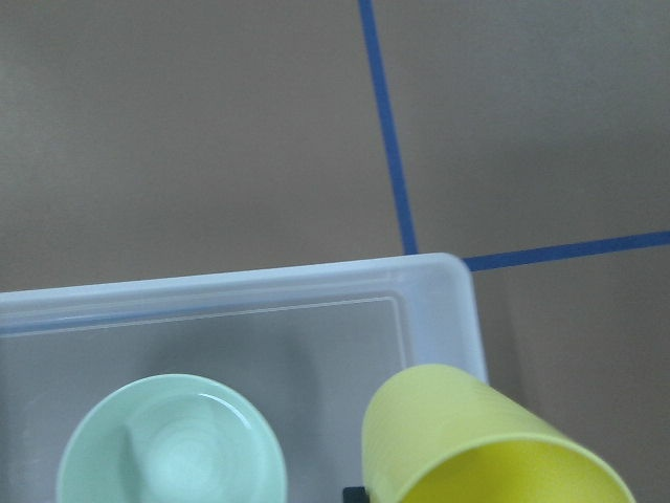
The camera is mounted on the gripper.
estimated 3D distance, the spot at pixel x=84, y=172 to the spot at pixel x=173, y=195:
60 millimetres.
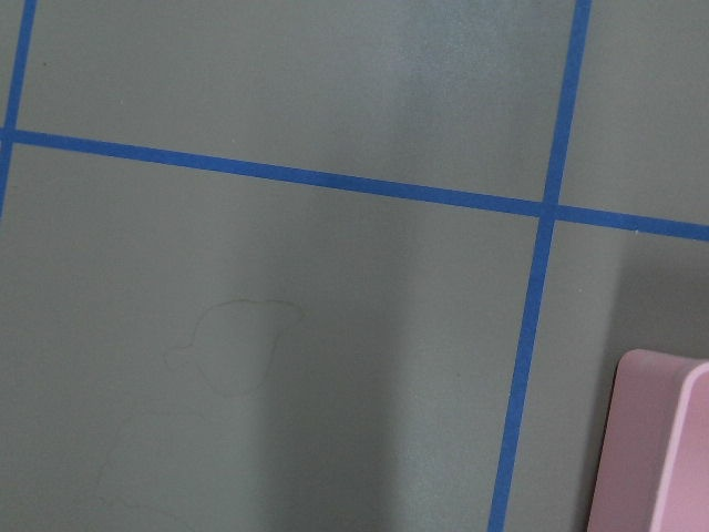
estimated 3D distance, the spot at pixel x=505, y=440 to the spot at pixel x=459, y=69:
249 millimetres.
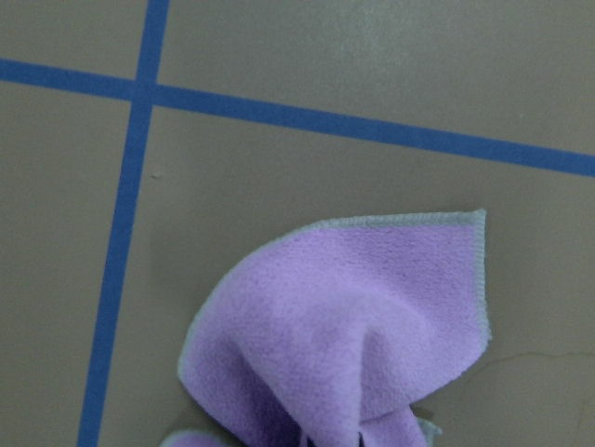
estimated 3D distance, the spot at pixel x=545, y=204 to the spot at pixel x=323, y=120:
113 millimetres.
